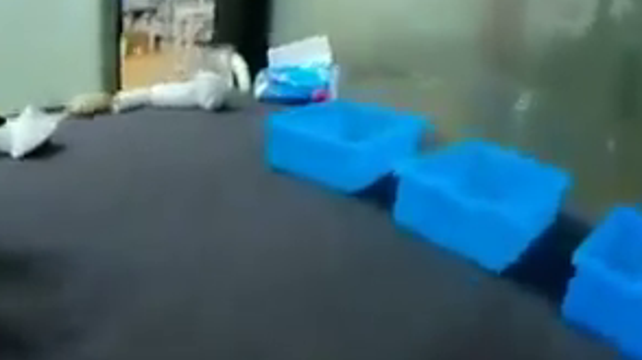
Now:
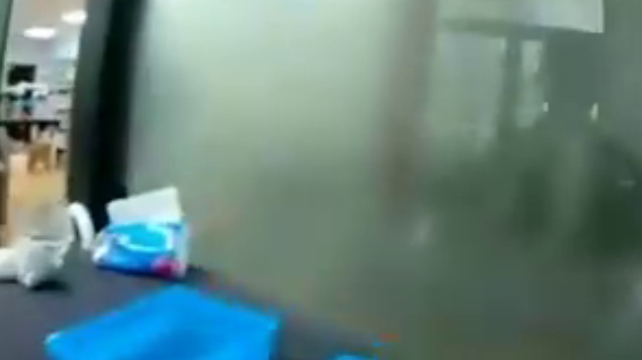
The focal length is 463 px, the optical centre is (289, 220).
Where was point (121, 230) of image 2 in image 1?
[278, 70]
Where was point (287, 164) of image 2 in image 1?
[416, 19]
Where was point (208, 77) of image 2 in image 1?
out of view
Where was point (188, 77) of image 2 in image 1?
out of view
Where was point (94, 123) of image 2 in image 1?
out of view
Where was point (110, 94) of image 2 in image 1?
out of view
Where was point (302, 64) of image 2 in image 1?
out of view
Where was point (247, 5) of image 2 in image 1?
out of view
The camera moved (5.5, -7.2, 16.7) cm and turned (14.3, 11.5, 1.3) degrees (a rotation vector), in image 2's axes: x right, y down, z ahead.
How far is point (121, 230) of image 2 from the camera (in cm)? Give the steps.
Match in image 1: (278, 70)
Lens distortion: too large to triangulate
Depth by eye ≈ 61.0 cm
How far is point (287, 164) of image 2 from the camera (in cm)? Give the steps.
Match in image 1: (416, 19)
Lens distortion: too large to triangulate
Depth by eye ≈ 55.6 cm
